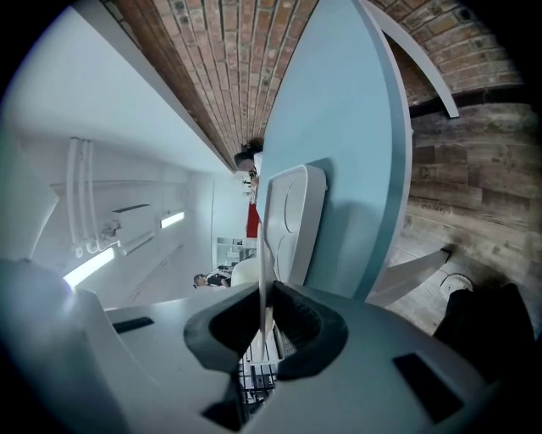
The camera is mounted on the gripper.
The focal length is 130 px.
distance to the point at (x=191, y=204) minus distance to the point at (x=173, y=218) - 1.25 metres
measured depth of the point at (x=244, y=234) - 4.72 metres
measured distance the point at (x=173, y=218) to the point at (x=191, y=204) - 1.38 metres
distance the point at (x=225, y=128) to the point at (x=244, y=234) - 3.93 metres
point-to-point distance the point at (x=240, y=229)–the point at (x=370, y=284) - 4.74 metres
the point at (x=370, y=284) observed depth - 0.09 metres
distance from camera to the point at (x=240, y=229) - 4.66 metres
closer: the point at (x=225, y=128) or the point at (x=159, y=283) - the point at (x=225, y=128)
